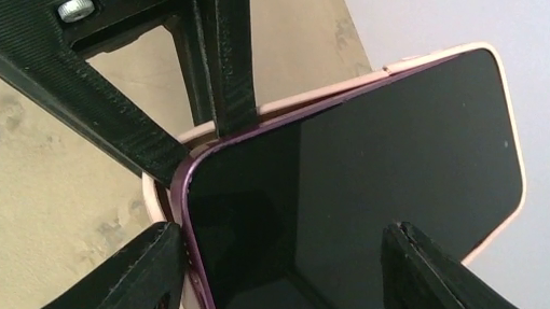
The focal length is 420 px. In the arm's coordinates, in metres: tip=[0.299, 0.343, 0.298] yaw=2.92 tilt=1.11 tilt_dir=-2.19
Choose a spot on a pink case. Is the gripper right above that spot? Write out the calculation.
Pink case: pixel (201, 134)
Where the gripper would land: (259, 251)
Gap right in the picture ≈ -0.016 m
Gap up in the picture ≈ 0.028 m
Picture right, in the arm's axes = (cos(yaw), sin(yaw)) = (cos(2.92), sin(2.92)) = (-0.976, 0.220)
Picture up, in the arm's axes = (-sin(yaw), cos(yaw)) = (-0.220, -0.976)
Move = gap right · picture right + gap up · picture up = -0.016 · (-0.976, 0.220) + 0.028 · (-0.220, -0.976) = (0.009, -0.031) m
Goal = tip + move = (0.299, 0.343) + (0.009, -0.031) = (0.308, 0.312) m
Distance to move = √(0.009² + (-0.031)²) = 0.032 m
Lined up (within 0.02 m)? 0.032 ≥ 0.02, so no
